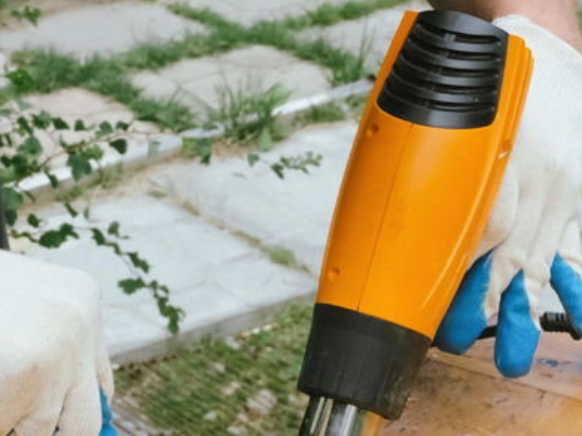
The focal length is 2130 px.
Looking at this photo, what's the depth of the heat gun located at [405, 220], in cm? No need to be exact.
Along the camera's viewing axis, the heat gun located at [405, 220] is 110 centimeters out.
What's the depth to the surface at [70, 311], in cm? No need to be exact.
Looking through the camera, the surface at [70, 311] is about 105 centimeters away.
Is the white knit glove located at [533, 216] nearer than 200 centimeters to the camera or not? Return a boolean.
True
For this image, determine the depth of the surface at [386, 310]. (Unit: cm) No need to be exact.
The distance from the camera to the surface at [386, 310] is 111 centimeters.
What's the depth of the surface at [78, 366] in this frame, in cm? No need to be exact.
The z-distance from the camera to the surface at [78, 366] is 105 centimeters.
does the camera sit more than 70 centimeters from the surface at [483, 296]
Return a boolean.
True
